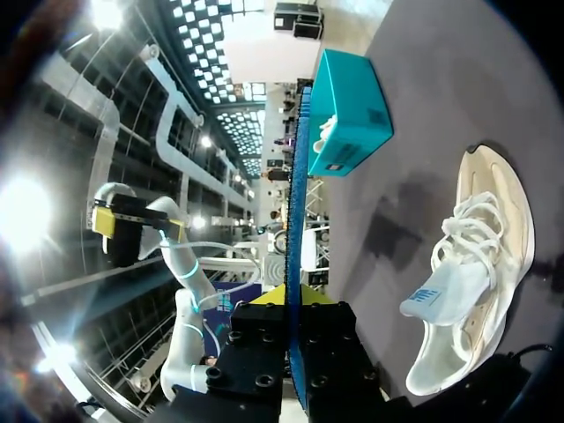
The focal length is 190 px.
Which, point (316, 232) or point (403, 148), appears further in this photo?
point (316, 232)

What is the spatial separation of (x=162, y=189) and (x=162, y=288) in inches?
130.23

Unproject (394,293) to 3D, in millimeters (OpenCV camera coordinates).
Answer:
(228, 174, 353)

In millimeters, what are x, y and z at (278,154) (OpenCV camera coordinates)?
(-581, -2360, 6769)

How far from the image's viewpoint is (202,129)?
6.391m

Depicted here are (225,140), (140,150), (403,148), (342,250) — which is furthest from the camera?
(225,140)

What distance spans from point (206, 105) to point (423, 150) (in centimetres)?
823.7

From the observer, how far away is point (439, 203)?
0.777ft

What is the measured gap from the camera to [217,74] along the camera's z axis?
15.008 ft

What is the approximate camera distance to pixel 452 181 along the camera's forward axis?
0.666ft

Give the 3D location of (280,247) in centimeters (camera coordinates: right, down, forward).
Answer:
(-24.3, 54.6, 329.5)

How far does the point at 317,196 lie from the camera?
4.198m

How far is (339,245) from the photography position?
0.757 m

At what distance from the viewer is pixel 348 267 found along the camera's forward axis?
2.143ft

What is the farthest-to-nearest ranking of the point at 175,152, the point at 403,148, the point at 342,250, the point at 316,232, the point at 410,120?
1. the point at 175,152
2. the point at 316,232
3. the point at 342,250
4. the point at 403,148
5. the point at 410,120

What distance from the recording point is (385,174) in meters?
0.408

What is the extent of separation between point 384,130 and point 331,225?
57.3 cm

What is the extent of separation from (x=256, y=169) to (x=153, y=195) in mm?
4426

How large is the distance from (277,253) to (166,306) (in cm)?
514.1

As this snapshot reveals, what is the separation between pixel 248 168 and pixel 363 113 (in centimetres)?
791.0

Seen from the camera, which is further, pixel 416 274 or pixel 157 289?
pixel 157 289

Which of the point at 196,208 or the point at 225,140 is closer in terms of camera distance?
the point at 196,208

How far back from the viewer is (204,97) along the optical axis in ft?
18.376
